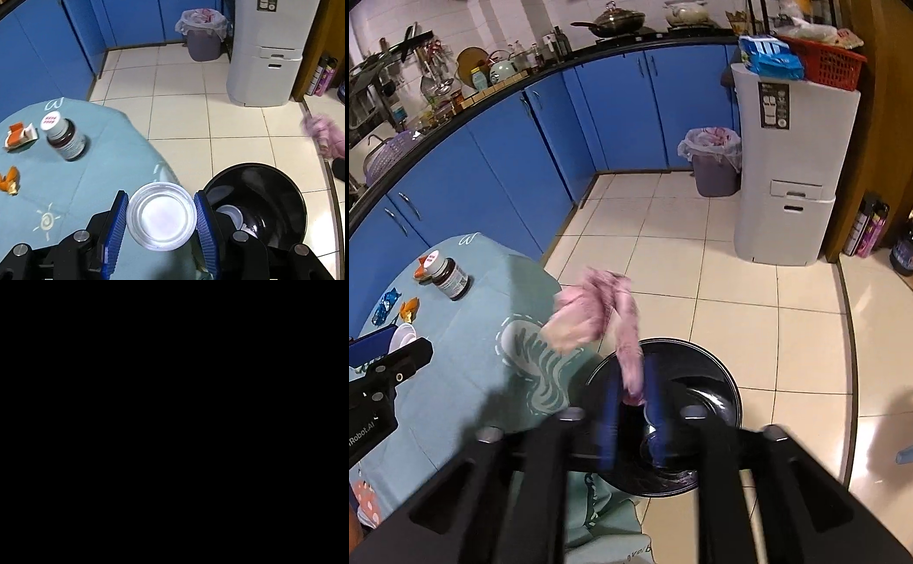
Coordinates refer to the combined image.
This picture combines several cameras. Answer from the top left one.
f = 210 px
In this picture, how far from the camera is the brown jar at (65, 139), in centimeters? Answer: 23.5 cm
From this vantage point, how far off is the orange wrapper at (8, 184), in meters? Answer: 0.240 m
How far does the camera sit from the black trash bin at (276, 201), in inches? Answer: 17.3 in
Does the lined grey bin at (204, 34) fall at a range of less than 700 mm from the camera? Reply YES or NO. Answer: NO
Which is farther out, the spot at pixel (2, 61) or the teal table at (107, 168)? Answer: the spot at pixel (2, 61)
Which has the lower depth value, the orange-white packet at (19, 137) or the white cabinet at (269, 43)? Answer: the orange-white packet
